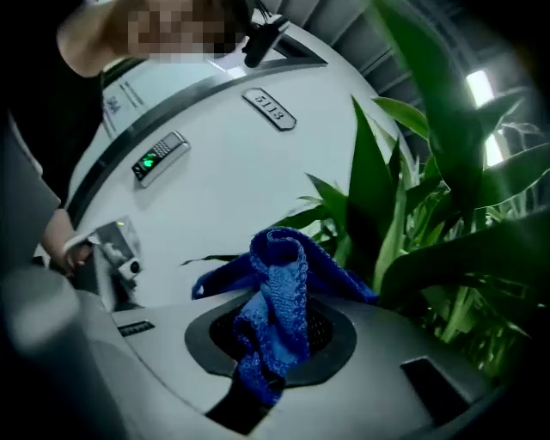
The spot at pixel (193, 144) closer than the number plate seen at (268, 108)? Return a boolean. true
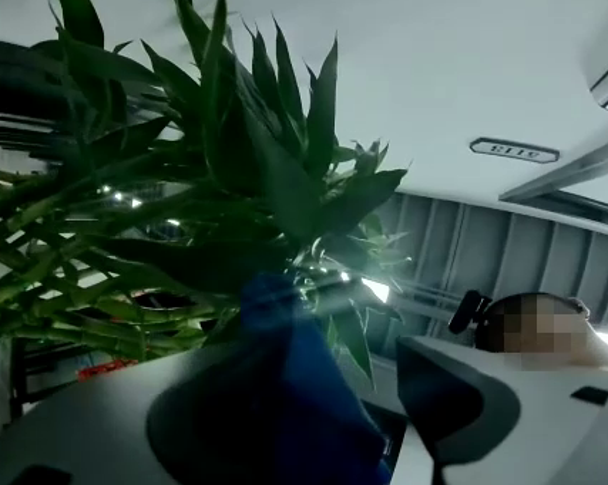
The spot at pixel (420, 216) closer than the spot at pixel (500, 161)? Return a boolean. false
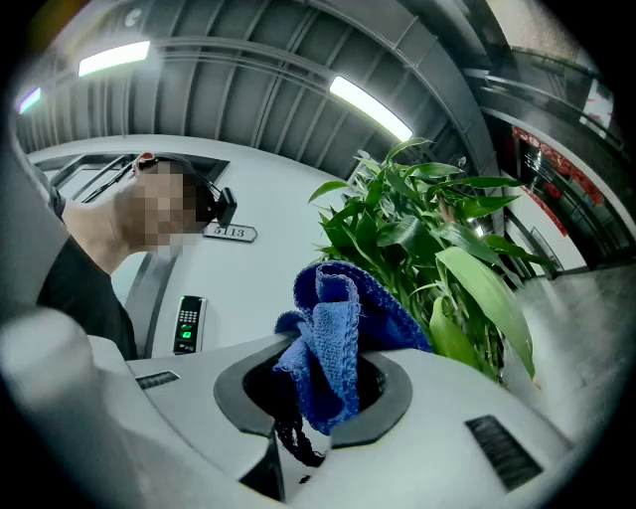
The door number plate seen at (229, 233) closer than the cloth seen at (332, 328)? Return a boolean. false
